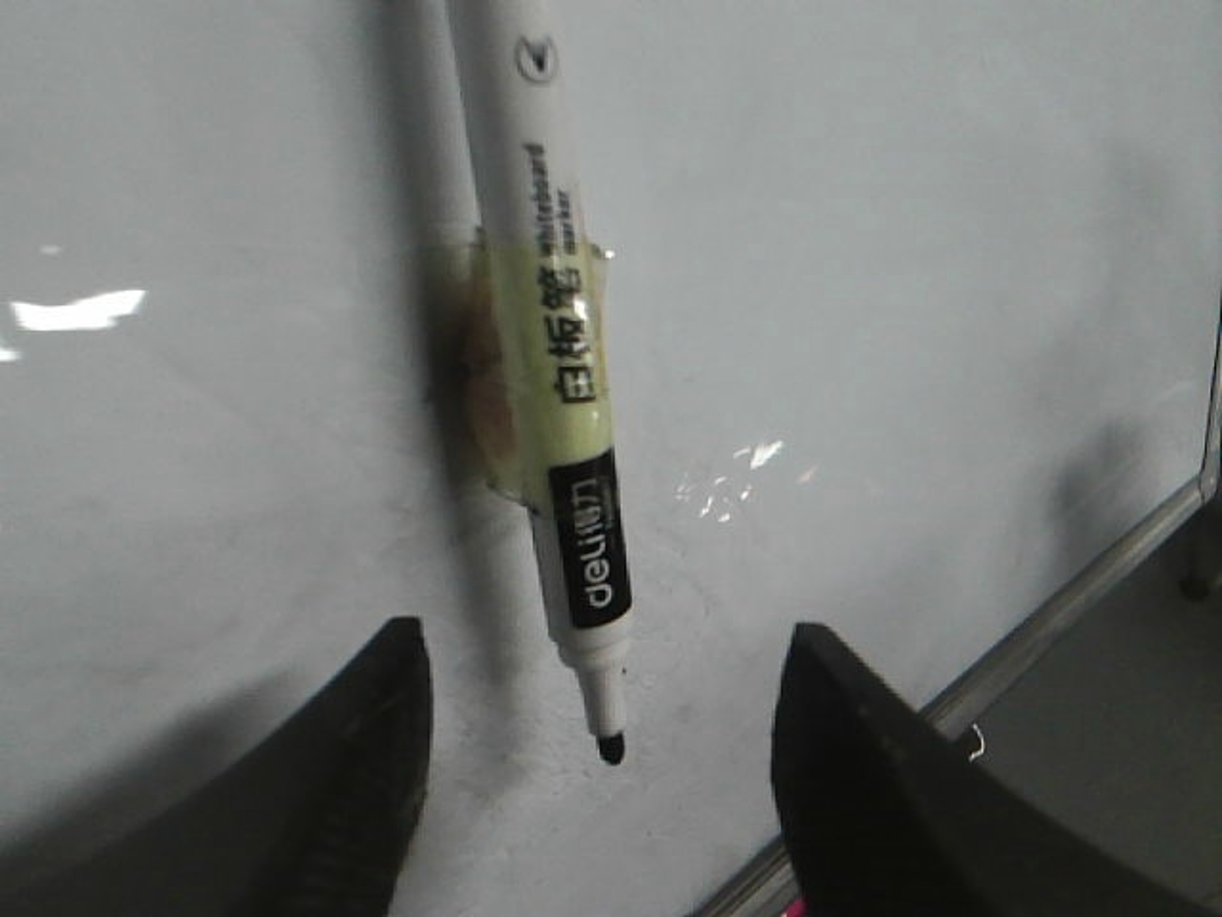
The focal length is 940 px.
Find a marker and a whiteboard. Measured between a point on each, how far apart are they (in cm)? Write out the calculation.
Marker: pixel (506, 48), depth ≈ 11.6 cm
Whiteboard: pixel (913, 237), depth ≈ 26.1 cm
Gap across the image ≈ 9.6 cm
Depth gap = 26.1 - 11.6 = 14.5 cm
Total distance = √(gap across the image² + depth gap²) = √(9.6² + 14.5²) = 17.4 cm
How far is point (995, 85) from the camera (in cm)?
28.2
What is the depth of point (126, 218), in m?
0.11
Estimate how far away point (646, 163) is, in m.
0.18
